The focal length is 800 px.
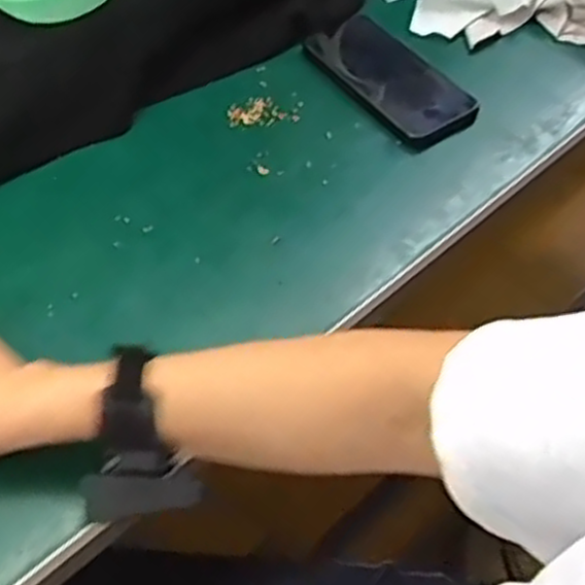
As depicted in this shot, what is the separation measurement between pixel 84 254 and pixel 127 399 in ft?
0.586

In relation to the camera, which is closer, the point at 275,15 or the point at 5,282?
the point at 5,282

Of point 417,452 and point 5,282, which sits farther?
point 5,282

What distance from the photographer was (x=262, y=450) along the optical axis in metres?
0.439

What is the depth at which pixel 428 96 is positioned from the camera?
68.6 cm

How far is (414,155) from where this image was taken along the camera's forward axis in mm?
662

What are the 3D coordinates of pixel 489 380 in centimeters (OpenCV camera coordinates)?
(8.7, 3.8, 37.5)

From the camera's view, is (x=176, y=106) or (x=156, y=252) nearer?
(x=156, y=252)

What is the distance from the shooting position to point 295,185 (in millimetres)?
637

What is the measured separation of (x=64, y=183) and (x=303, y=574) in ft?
1.153

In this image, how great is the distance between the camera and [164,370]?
0.442 meters

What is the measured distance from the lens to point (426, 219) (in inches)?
24.67

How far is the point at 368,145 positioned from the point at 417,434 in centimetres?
30.9

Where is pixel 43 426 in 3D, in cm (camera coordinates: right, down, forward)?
(-14.0, 7.6, 45.2)

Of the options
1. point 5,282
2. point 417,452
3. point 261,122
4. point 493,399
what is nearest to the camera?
point 493,399

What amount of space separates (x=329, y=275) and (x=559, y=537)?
0.926 feet

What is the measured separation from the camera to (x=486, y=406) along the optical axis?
0.367 meters

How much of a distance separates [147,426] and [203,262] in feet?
0.558

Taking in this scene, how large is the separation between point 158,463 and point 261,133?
31.6 cm

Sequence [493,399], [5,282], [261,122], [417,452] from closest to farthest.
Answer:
[493,399], [417,452], [5,282], [261,122]

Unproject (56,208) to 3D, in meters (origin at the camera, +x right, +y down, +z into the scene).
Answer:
(-0.184, -0.065, 0.609)

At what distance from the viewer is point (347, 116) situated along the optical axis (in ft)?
2.242

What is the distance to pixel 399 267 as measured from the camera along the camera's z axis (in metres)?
0.602
